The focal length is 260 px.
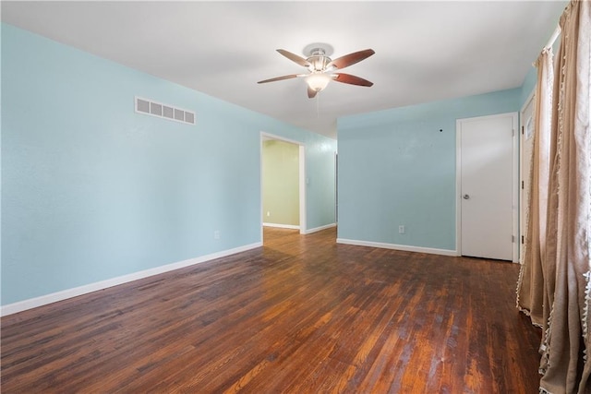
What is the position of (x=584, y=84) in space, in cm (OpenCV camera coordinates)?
(142, -55, 129)

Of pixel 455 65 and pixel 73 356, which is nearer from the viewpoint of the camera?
pixel 73 356

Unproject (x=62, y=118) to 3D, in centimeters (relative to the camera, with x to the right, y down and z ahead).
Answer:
(-228, -77, 257)

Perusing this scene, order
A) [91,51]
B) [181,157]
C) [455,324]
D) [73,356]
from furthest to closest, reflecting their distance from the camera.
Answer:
[181,157] > [91,51] > [455,324] > [73,356]

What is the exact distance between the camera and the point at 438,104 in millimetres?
4281

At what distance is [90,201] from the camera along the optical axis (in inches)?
109

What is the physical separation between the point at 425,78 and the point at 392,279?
2.56 meters

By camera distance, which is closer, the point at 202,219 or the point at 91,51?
the point at 91,51

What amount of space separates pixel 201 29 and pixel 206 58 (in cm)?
54

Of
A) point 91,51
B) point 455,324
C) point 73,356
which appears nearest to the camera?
point 73,356

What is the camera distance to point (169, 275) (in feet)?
10.9

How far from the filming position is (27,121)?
2.36m

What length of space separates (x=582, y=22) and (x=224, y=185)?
3973 millimetres

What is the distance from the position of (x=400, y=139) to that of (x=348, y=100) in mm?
1205

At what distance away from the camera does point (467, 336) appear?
6.31 feet

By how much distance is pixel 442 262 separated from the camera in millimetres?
3840

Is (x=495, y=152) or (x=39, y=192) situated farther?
(x=495, y=152)

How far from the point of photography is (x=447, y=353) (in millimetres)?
1724

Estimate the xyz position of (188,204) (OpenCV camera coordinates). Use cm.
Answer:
(-151, 10, 372)

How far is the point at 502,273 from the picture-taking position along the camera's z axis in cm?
332

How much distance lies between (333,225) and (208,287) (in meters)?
4.95

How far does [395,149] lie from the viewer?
15.2 ft

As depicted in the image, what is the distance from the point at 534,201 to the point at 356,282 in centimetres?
179
